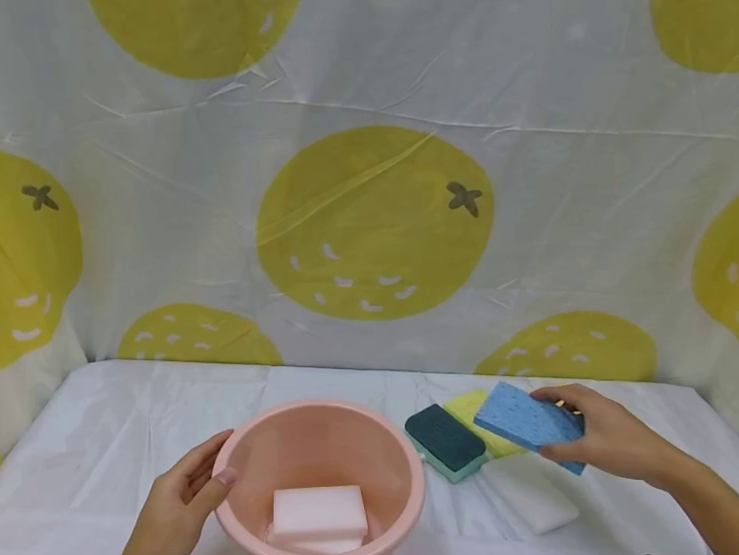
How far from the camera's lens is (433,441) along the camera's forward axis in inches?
24.21

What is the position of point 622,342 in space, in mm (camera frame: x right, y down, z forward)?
(388, 113, 775)

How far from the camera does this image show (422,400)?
726 millimetres

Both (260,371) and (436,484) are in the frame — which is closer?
(436,484)

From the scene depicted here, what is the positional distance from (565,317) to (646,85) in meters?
0.353

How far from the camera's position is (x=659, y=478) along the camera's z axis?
0.458 meters

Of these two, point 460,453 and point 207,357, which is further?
point 207,357

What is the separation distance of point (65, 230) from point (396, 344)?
546 millimetres

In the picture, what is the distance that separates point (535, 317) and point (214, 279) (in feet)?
1.608

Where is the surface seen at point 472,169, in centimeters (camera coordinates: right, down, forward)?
(12.9, -15.3, 62.5)

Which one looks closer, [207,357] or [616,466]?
[616,466]

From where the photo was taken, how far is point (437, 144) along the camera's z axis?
613mm

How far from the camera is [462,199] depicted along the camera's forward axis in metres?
0.646

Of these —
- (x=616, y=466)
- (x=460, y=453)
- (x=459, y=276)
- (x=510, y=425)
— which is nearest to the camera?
(x=616, y=466)

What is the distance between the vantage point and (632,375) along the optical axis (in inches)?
31.46

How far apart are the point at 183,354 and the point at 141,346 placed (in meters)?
0.076

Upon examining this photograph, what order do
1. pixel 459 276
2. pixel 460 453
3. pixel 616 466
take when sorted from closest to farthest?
pixel 616 466
pixel 460 453
pixel 459 276

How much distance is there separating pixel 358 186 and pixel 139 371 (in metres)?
0.500

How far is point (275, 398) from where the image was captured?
72.2cm

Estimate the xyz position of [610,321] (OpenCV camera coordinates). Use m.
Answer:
(0.361, 0.076, 0.758)

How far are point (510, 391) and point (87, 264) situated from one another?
63.2 cm

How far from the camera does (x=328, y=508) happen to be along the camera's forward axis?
0.504 m

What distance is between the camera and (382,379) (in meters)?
0.766
